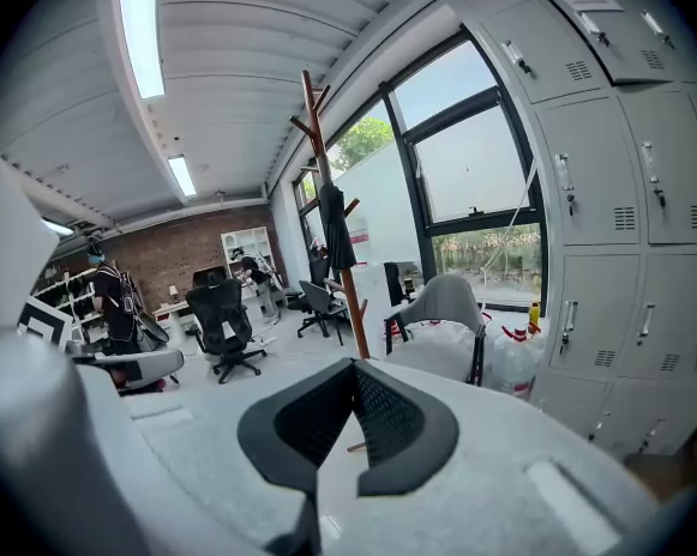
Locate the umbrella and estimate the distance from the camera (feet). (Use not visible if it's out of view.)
(332, 225), 1.5 feet
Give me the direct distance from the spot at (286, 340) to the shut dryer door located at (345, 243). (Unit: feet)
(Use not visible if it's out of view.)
not visible
